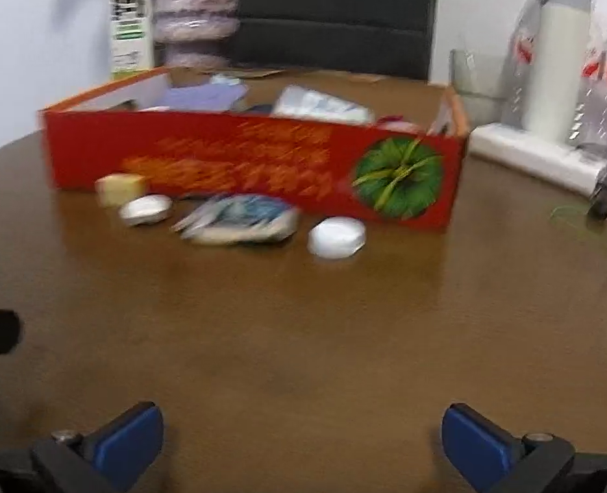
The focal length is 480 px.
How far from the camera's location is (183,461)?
154 millimetres

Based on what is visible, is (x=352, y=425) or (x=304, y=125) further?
(x=304, y=125)

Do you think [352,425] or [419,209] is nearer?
[352,425]

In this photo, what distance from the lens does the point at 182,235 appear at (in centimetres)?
30.2

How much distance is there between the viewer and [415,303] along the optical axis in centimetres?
24.7

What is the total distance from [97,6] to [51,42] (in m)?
0.14

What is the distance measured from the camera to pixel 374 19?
0.54 metres

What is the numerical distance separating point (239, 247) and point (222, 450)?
149 millimetres

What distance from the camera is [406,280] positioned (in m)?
0.27

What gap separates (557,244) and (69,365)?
322mm

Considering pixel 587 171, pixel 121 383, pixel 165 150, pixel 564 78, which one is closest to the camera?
pixel 121 383

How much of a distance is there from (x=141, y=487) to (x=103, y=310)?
11.1cm

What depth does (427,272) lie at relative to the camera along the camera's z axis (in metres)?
0.28

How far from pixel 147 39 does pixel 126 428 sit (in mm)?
690

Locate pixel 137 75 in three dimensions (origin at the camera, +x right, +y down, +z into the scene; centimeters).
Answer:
(-17.5, -18.6, 47.4)

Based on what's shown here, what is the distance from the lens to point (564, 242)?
1.060ft

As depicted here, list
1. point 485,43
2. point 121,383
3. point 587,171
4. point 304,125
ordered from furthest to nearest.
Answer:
1. point 485,43
2. point 587,171
3. point 304,125
4. point 121,383

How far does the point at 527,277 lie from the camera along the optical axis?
276 mm

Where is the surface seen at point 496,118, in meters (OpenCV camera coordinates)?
(0.238, -0.163, 0.552)

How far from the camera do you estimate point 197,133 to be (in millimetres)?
318

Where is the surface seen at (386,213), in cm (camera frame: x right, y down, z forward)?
(5.5, -2.2, 31.9)

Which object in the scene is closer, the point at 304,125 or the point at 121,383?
the point at 121,383

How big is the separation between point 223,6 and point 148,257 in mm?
471
